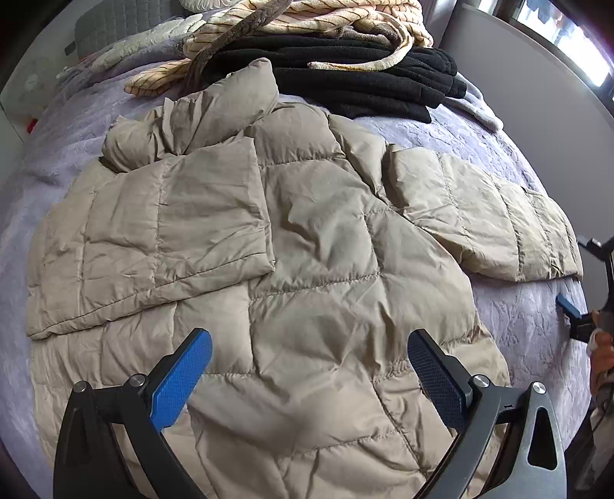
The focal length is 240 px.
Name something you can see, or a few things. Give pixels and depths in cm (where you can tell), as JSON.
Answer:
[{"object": "large beige puffer jacket", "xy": [307, 245], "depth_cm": 18.1}, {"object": "cream striped throw", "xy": [307, 23]}, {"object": "lavender plush blanket", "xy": [517, 329]}, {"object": "collar", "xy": [215, 111], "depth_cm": 19.6}]

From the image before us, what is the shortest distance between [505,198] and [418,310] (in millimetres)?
239

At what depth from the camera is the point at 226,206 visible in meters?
0.178

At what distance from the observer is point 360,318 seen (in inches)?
6.07

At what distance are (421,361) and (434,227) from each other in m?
0.138

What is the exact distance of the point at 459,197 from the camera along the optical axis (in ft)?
0.727

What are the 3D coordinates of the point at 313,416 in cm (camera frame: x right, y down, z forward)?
(0.2, 9.4, 12.5)

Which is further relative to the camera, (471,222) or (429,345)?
(471,222)

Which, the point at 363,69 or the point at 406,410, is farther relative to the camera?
the point at 363,69

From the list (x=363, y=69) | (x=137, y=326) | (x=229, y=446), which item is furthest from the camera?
(x=363, y=69)

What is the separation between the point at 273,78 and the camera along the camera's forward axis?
0.681 feet

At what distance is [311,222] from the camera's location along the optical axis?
18.7cm

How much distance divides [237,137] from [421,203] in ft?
0.617

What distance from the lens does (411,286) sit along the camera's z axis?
163 millimetres

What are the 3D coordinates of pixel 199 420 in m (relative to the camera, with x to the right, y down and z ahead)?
(-0.074, 0.105, 0.121)

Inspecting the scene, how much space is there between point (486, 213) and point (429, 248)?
127 millimetres

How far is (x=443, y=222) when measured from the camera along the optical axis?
194mm

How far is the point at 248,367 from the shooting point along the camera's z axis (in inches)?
5.56
